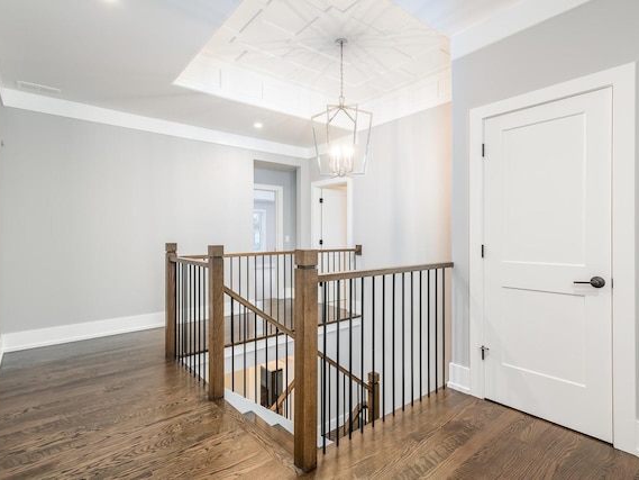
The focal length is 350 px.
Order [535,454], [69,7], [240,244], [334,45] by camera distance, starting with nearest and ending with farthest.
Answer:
[535,454]
[69,7]
[334,45]
[240,244]

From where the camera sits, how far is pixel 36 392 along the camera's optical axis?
8.43ft

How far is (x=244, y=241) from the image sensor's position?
5.22 metres

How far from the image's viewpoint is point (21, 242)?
3.56 m

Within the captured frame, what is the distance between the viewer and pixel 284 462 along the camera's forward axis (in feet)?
5.98

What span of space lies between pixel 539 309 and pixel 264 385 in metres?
3.51

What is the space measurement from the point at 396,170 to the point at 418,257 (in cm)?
118

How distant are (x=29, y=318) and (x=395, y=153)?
15.1 feet

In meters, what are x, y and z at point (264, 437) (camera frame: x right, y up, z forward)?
(-0.33, -1.17, 2.05)

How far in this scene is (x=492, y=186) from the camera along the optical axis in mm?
2573

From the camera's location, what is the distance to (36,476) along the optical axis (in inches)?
66.2

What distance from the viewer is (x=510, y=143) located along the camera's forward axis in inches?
97.8

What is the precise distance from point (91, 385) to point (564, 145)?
382 cm

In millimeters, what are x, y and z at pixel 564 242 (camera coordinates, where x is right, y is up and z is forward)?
(1555, -14, 2249)

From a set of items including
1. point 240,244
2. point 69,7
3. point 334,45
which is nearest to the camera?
point 69,7

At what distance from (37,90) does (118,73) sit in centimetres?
105

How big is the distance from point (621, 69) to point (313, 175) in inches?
170

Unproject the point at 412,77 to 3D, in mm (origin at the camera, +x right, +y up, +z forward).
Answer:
(1089, 1909, 4099)

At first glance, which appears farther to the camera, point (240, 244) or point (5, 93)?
point (240, 244)

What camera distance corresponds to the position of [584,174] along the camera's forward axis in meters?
2.16

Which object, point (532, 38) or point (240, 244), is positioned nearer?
point (532, 38)

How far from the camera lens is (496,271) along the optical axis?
2550mm

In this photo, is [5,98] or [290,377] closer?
[5,98]
